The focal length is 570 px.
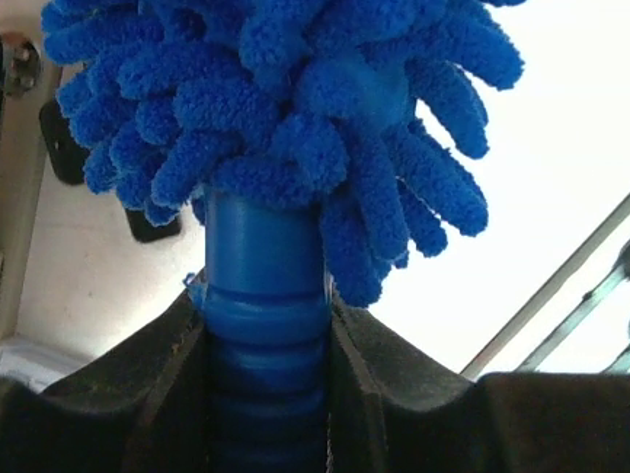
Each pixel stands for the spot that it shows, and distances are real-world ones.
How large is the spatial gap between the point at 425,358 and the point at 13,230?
0.217 meters

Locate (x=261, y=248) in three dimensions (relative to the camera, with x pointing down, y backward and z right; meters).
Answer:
(0.002, -0.104, -0.010)

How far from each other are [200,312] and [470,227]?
5.3 centimetres

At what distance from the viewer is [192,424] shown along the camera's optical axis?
3.49 inches

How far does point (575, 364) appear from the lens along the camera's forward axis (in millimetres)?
261

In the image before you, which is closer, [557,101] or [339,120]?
[339,120]

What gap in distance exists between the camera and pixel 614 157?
0.242m

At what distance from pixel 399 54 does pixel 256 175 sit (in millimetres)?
32

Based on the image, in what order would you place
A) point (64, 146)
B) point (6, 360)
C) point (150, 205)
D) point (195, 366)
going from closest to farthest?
point (195, 366) → point (150, 205) → point (64, 146) → point (6, 360)

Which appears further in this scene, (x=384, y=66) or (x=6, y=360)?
(x=6, y=360)

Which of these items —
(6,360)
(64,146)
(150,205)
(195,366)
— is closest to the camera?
(195,366)

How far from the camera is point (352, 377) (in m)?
0.084

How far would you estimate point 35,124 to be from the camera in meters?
0.235

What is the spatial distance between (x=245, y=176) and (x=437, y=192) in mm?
34

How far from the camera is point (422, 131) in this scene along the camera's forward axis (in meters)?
0.108

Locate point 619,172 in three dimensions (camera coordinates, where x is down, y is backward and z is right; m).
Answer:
(-0.027, -0.243, 0.125)

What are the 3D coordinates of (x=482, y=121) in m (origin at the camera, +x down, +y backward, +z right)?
(-0.022, -0.110, 0.032)

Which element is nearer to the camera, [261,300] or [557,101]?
[261,300]

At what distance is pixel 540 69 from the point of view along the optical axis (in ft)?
0.771

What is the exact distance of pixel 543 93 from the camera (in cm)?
23.7

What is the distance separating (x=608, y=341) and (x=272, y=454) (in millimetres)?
201

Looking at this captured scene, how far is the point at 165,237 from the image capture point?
0.817 ft
